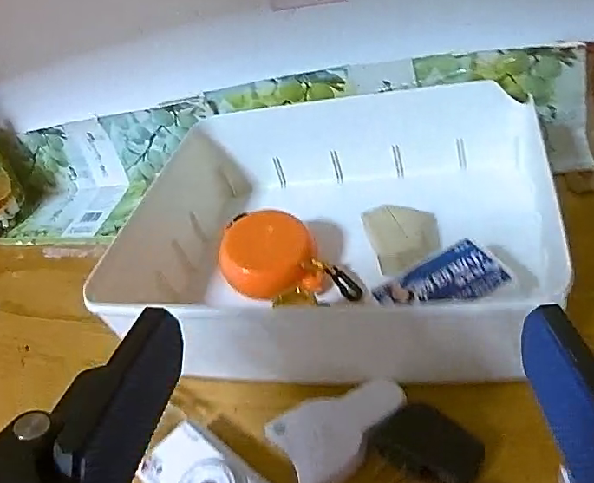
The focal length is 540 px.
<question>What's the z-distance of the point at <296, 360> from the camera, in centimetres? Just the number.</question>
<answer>33.0</answer>
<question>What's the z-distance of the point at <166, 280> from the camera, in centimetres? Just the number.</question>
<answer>44.4</answer>
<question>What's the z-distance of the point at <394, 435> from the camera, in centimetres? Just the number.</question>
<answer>28.3</answer>
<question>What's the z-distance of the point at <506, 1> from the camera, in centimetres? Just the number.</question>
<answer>38.9</answer>
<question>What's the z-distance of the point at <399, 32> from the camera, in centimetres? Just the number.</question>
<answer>43.6</answer>
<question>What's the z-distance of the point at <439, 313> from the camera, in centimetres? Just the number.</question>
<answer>26.3</answer>
